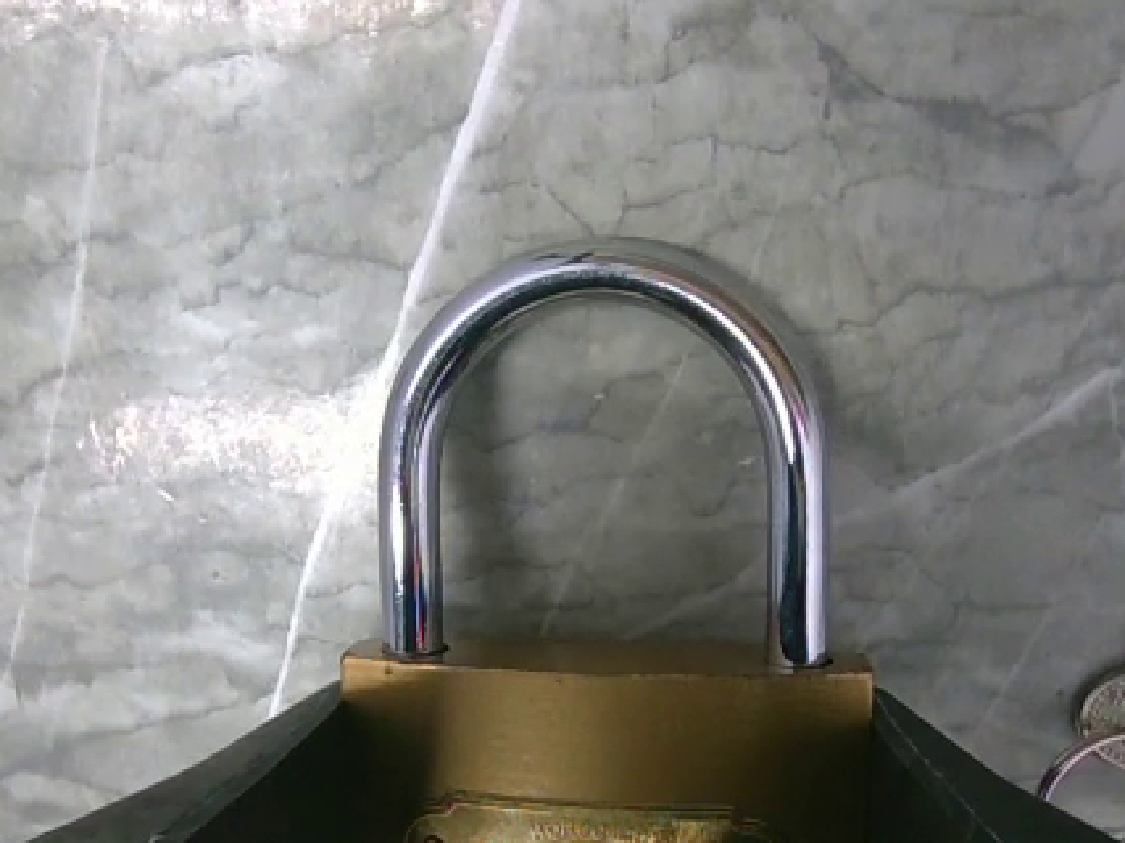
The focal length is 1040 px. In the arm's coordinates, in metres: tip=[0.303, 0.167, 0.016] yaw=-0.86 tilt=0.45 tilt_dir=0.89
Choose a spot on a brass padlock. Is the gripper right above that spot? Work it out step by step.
Brass padlock: at (609, 836)
Going straight down, the gripper lands at: (606, 702)
Gap right in the image ≈ 0.004 m
Gap up in the image ≈ 0.000 m
Image right, in the arm's axes = (cos(yaw), sin(yaw)) = (cos(-0.86), sin(-0.86)) = (0.652, -0.758)
Image up, in the arm's axes = (-sin(yaw), cos(yaw)) = (0.758, 0.652)
Move = gap right × image right + gap up × image up = 0.004 × (0.652, -0.758) + 0.000 × (0.758, 0.652) = (0.003, -0.003) m
Goal = tip + move = (0.303, 0.167) + (0.003, -0.003) = (0.306, 0.164) m
Distance to move = √(0.003² + (-0.003)²) = 0.004 m
Lined up (within 0.02 m)? 0.004 < 0.02, so yes
